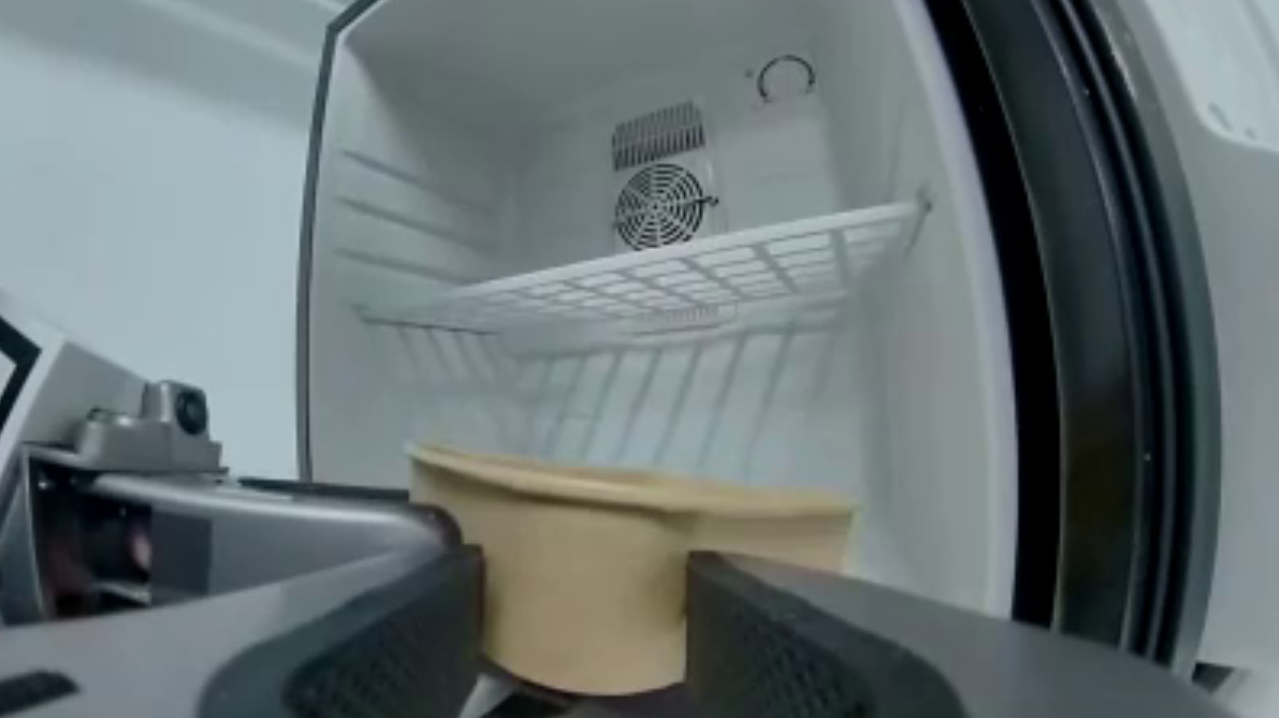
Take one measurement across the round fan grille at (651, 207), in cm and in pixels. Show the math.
True size: about 8.1 cm
Edge pixels: (616, 207), (707, 207)
Size in pixels = 707 - 616 = 91 px
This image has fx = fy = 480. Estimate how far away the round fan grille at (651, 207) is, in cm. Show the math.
Distance from the camera = focal length * true size / size in pixels = 480 * 8.1 / 91 = 42.7 cm
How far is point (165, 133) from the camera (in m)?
0.667
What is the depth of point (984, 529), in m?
0.126
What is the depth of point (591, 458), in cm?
43.1
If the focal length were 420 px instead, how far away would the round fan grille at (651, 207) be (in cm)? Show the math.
Distance from the camera = focal length * true size / size in pixels = 420 * 8.1 / 91 = 37.4 cm
